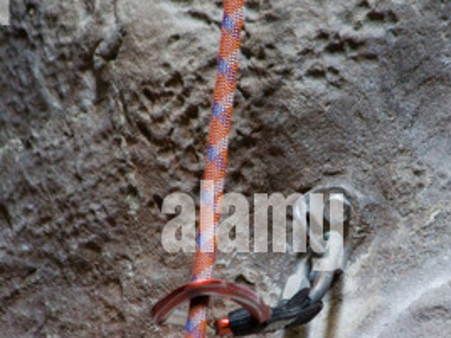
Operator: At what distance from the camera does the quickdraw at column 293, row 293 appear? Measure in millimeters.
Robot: 707 millimetres from the camera.
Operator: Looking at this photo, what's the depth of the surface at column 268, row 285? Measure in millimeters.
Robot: Close to 720 millimetres.
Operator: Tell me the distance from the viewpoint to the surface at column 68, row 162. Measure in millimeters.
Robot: Estimated at 742 millimetres.
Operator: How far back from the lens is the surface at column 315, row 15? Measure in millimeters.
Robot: Maybe 722 millimetres.
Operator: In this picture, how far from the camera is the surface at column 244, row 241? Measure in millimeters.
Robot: The camera is 727 millimetres from the surface at column 244, row 241.
